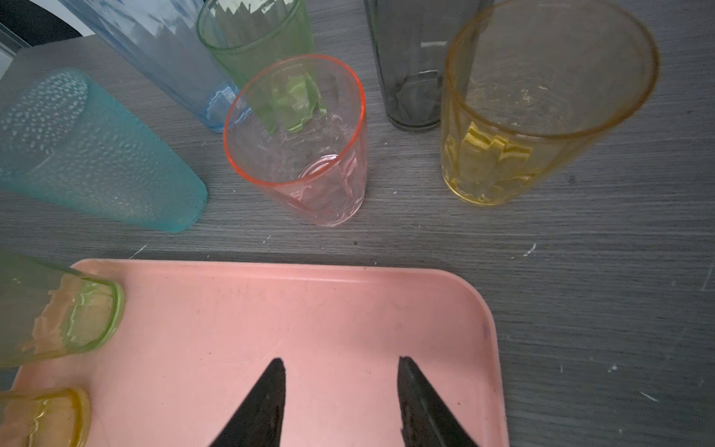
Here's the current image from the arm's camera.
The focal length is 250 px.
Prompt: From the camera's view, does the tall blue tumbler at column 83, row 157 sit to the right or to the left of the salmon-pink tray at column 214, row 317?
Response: Left

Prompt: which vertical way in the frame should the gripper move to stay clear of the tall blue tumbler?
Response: Down

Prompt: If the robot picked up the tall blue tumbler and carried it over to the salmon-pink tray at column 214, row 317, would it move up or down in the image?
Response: Down

